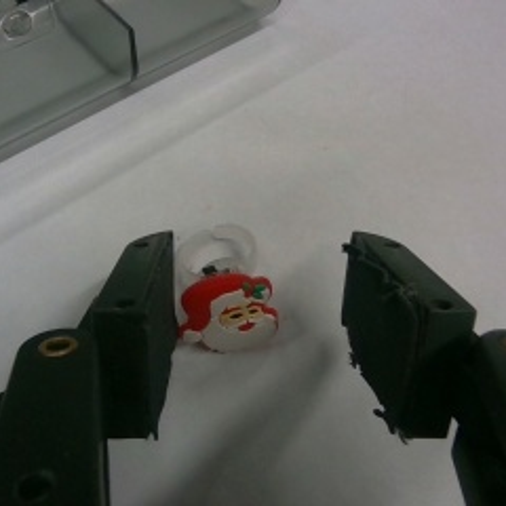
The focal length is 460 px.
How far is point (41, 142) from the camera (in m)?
0.138
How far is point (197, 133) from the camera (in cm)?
14.4
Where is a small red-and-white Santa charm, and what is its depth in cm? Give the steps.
Pixel: (232, 319)
Edges: (186, 312), (277, 312)
Size in the image = 277 - 186 = 91 px
Physical size ≈ 2.1 cm
Depth = focal length · physical size / size in the image = 460 · 2.1 / 91 = 10.6 cm
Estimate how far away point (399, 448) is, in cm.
10.6
